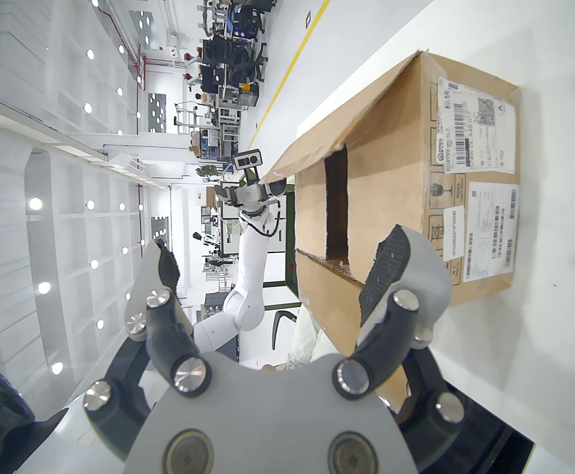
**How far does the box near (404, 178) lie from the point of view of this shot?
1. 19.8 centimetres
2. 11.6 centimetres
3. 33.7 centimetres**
1.

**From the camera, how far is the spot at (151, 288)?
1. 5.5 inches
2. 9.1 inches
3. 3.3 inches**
3.

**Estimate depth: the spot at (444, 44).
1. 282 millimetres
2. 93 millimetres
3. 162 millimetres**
1.

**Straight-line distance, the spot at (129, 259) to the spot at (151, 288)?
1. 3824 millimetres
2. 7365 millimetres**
2.

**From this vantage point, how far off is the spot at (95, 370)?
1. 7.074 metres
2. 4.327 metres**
2.

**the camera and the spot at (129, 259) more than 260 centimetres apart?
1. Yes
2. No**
1.

